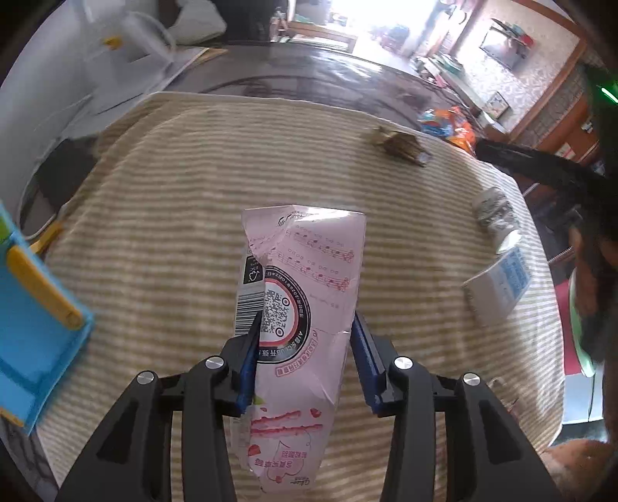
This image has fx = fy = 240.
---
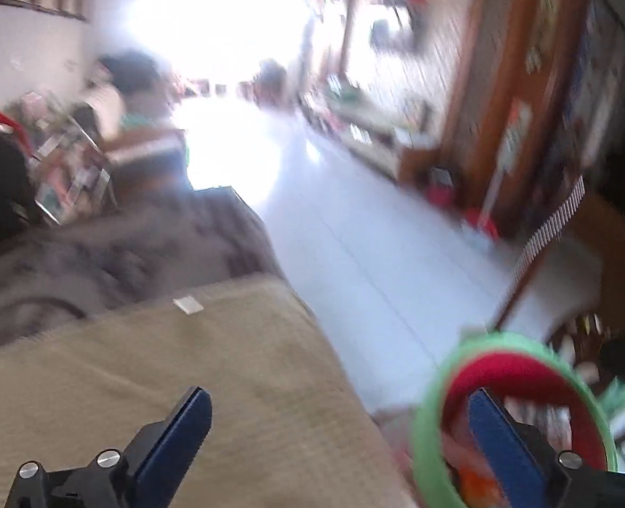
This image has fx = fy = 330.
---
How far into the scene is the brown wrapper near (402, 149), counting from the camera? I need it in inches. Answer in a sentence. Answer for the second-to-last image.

The camera is separated from the brown wrapper near (402, 149) by 9.6 inches.

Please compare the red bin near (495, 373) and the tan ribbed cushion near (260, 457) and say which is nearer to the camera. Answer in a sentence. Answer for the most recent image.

The nearer to the camera, of the red bin near (495, 373) and the tan ribbed cushion near (260, 457), is the tan ribbed cushion.

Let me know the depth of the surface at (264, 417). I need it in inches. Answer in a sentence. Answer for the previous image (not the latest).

Relative to the camera, the surface at (264, 417) sits at a depth of 3.2 inches.

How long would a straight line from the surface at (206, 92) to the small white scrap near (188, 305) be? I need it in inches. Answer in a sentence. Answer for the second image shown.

The surface at (206, 92) and the small white scrap near (188, 305) sit about 208.8 inches from each other.

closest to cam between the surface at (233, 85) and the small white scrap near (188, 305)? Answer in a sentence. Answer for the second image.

Between the surface at (233, 85) and the small white scrap near (188, 305), the one more in the foreground is the small white scrap near (188, 305).

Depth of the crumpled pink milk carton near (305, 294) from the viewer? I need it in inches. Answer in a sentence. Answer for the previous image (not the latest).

Looking through the camera, the crumpled pink milk carton near (305, 294) is about 4.1 inches away.

